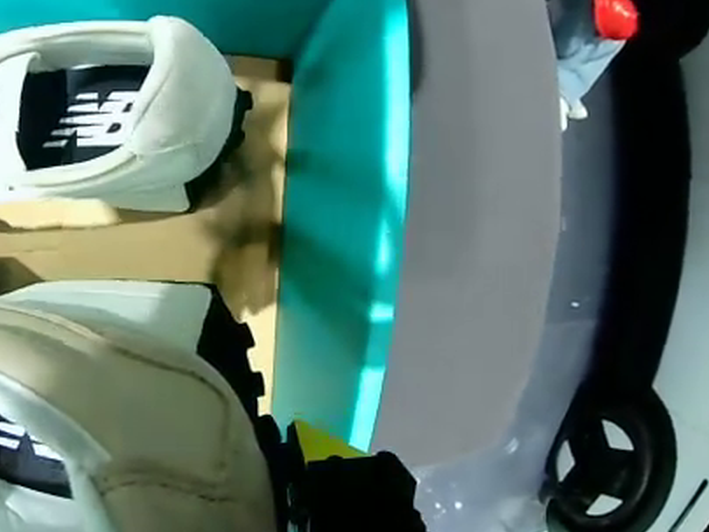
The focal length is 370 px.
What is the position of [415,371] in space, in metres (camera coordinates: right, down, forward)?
(0.055, 0.089, 0.308)

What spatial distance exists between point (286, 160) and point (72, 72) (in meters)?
0.14

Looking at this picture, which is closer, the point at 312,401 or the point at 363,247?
the point at 363,247

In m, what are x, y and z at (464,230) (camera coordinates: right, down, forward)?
(0.092, -0.030, 0.297)

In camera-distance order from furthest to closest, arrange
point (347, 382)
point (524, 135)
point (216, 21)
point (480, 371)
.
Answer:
point (480, 371)
point (524, 135)
point (216, 21)
point (347, 382)

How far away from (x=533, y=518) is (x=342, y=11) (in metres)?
3.12

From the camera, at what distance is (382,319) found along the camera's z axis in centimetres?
11.8

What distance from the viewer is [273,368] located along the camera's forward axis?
245 mm

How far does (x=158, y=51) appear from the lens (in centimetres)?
8.5

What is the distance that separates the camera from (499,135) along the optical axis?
29.5cm

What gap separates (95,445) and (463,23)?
14.09 inches

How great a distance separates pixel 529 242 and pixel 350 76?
10.55 inches

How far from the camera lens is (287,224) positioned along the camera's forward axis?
0.22 meters

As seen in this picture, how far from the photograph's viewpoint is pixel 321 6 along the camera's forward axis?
0.491 feet

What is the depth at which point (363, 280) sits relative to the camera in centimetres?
12.2

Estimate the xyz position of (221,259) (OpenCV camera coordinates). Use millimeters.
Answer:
(-82, -4, 221)

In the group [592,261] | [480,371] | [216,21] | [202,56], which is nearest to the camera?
[202,56]

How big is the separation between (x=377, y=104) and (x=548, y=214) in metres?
0.30

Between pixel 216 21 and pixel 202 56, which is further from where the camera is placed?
pixel 216 21

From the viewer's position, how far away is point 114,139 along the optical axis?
14.2 centimetres

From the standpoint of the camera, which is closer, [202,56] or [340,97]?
[202,56]

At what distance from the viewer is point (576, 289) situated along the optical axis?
5.307 ft

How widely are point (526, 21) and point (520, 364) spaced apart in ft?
1.17
